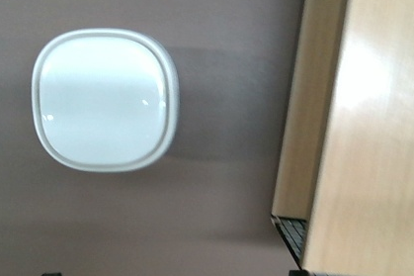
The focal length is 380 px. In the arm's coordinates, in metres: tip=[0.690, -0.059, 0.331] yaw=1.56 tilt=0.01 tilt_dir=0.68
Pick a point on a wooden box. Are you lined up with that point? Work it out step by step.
Wooden box: at (396, 117)
Going straight down, the gripper lands at: (195, 142)
Gap right in the image ≈ 0.176 m
Gap up in the image ≈ 0.043 m
Image right, in the arm's axes = (cos(yaw), sin(yaw)) = (cos(1.56), sin(1.56)) = (0.011, 1.000)
Image up, in the arm's axes = (-sin(yaw), cos(yaw)) = (-1.000, 0.011)
Move = gap right × image right + gap up × image up = 0.176 × (0.011, 1.000) + 0.043 × (-1.000, 0.011) = (-0.041, 0.176) m
Goal = tip + move = (0.690, -0.059) + (-0.041, 0.176) = (0.649, 0.117) m
Length of the move = √((-0.041)² + 0.176²) = 0.181 m
Lined up (within 0.02 m)? 0.181 ≥ 0.02, so no
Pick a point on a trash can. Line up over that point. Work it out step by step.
Trash can: at (106, 98)
Going straight down, the gripper lands at: (195, 142)
Gap right in the image ≈ -0.077 m
Gap up in the image ≈ 0.062 m
Image right, in the arm's axes = (cos(yaw), sin(yaw)) = (cos(1.56), sin(1.56)) = (0.011, 1.000)
Image up, in the arm's axes = (-sin(yaw), cos(yaw)) = (-1.000, 0.011)
Move = gap right × image right + gap up × image up = -0.077 × (0.011, 1.000) + 0.062 × (-1.000, 0.011) = (-0.063, -0.076) m
Goal = tip + move = (0.690, -0.059) + (-0.063, -0.076) = (0.627, -0.135) m
Length of the move = √((-0.063)² + (-0.076)²) = 0.099 m
Lined up before moving (within 0.02 m)? 0.099 ≥ 0.02, so no
